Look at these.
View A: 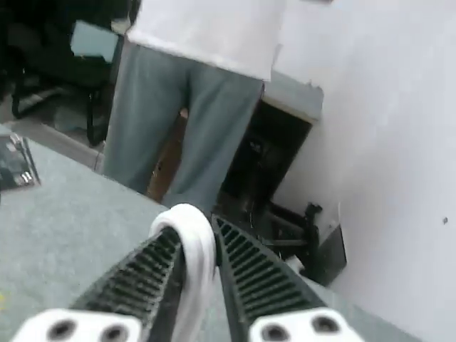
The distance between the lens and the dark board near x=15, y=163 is 0.6 metres.
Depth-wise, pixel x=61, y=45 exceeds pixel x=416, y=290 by 0.9 metres.
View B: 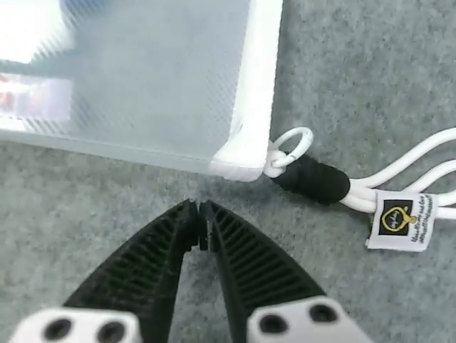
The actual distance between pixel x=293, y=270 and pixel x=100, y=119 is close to 0.1 metres.
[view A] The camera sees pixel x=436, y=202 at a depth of 0.9 metres.
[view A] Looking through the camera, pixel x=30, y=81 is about 1.7 metres away.
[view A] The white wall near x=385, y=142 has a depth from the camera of 1.4 metres.
